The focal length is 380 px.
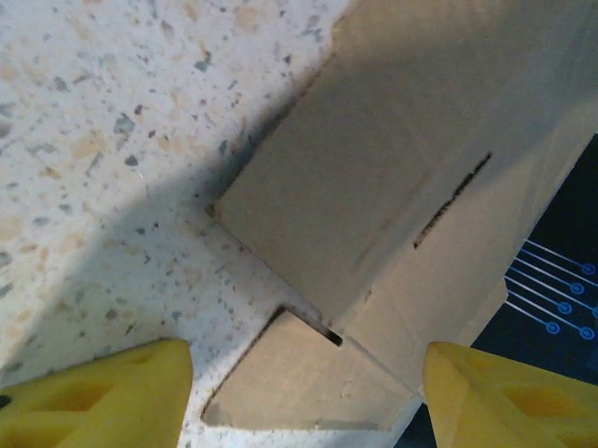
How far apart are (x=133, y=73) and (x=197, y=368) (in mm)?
80

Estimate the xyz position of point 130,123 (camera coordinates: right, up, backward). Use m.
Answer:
(-0.028, 0.017, -0.062)

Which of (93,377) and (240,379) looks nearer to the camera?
(93,377)

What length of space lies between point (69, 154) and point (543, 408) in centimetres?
9.4

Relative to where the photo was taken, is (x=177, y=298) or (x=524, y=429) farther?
(x=177, y=298)

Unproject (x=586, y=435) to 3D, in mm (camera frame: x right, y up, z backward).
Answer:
(43, -32, -56)

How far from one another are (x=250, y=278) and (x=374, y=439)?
357mm

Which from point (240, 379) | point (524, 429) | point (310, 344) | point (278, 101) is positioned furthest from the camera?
point (310, 344)

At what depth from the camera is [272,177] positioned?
87 millimetres

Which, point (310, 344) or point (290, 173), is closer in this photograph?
point (290, 173)

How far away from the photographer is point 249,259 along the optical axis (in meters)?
0.10

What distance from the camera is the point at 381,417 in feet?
1.08

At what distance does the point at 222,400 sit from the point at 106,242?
7.9cm

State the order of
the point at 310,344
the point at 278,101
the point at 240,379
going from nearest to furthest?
the point at 278,101 < the point at 240,379 < the point at 310,344

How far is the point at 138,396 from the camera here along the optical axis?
0.07m

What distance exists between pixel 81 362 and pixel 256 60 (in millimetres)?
70

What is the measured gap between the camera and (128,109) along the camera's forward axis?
0.06 metres

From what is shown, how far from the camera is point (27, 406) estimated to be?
2.43 inches

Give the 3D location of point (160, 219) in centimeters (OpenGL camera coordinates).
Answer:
(-2.7, 0.1, -7.4)

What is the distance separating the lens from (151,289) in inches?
3.17

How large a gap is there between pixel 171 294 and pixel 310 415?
0.14 m

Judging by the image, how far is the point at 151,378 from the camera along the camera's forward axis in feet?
0.24

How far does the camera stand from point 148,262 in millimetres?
77
